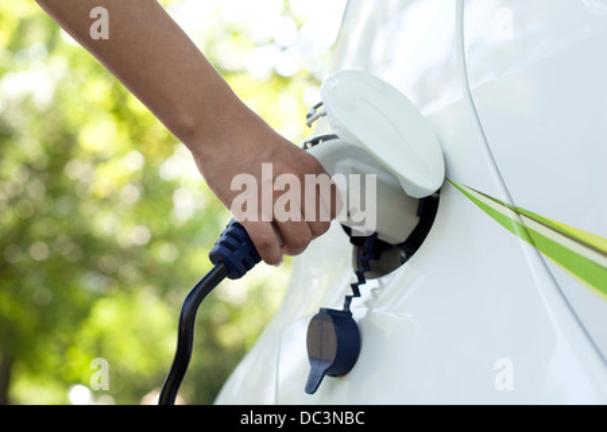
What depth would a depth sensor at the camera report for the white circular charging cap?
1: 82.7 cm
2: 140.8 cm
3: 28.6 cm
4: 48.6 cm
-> 1
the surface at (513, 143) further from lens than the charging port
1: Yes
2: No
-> 2
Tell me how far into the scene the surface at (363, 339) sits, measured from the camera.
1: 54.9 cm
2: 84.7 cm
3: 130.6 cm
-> 2
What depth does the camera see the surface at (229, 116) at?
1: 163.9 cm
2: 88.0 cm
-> 2
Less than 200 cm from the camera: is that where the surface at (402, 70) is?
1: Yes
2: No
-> 1
